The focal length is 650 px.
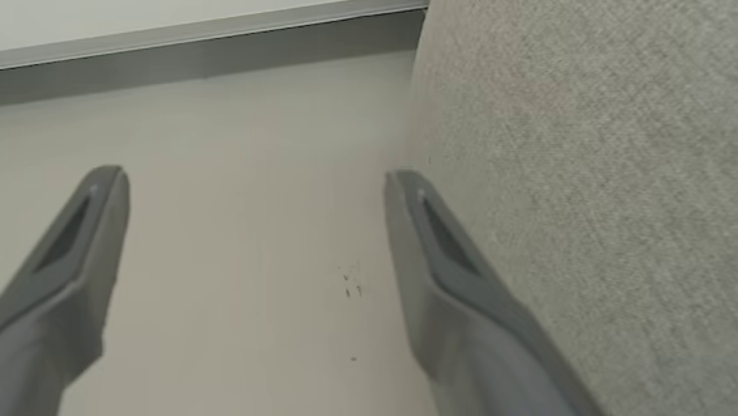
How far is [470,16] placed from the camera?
0.24 m

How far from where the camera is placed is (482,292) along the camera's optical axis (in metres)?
0.09

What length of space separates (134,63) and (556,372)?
64.6 cm

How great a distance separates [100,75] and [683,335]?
1.992ft

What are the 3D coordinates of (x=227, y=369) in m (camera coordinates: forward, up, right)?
(0.439, -0.109, -0.096)

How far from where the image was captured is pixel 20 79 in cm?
62.5

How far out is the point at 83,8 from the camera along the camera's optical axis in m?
0.51

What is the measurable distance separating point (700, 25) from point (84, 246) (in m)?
0.14

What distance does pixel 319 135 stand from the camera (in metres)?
0.57

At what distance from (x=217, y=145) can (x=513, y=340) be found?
0.51 metres

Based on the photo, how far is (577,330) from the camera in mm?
186

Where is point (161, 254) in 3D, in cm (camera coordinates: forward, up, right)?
(49.3, -3.8, -16.2)

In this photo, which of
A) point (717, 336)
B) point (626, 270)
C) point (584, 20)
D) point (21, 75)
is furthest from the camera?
point (21, 75)

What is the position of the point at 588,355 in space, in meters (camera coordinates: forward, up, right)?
(0.183, -0.036, 0.054)

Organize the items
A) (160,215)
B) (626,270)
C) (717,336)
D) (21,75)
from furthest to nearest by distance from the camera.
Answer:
(21,75) → (160,215) → (626,270) → (717,336)

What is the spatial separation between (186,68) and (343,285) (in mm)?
300

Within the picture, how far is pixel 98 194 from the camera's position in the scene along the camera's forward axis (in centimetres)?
9.7

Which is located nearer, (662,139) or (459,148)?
(662,139)

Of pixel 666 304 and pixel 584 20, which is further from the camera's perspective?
pixel 584 20

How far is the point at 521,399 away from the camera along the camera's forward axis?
74mm

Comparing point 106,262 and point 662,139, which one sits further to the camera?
point 662,139

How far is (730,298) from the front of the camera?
0.14 metres

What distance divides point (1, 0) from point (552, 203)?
49.8cm
